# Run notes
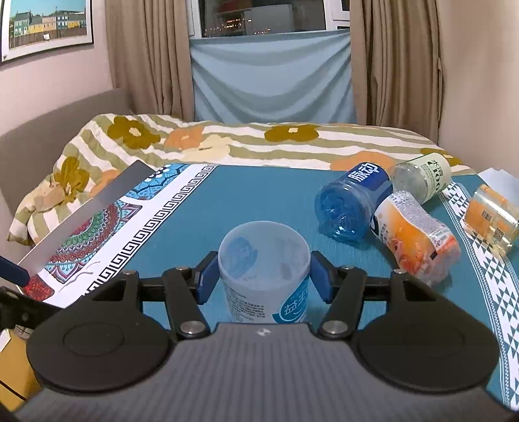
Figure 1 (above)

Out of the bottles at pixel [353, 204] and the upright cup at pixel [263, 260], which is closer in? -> the upright cup
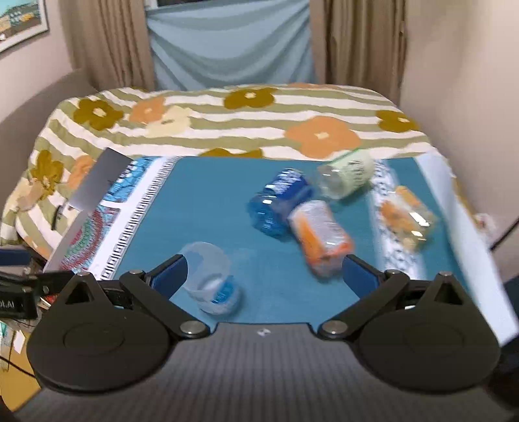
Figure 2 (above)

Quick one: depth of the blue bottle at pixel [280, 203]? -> 12.3 inches
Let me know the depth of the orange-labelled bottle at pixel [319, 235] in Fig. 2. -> 10.8 inches
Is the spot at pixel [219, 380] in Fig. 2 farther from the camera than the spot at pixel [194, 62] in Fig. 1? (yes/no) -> no
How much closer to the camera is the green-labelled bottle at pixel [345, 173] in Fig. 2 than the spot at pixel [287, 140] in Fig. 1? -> 27.0 inches
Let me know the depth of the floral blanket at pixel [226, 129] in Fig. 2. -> 36.8 inches
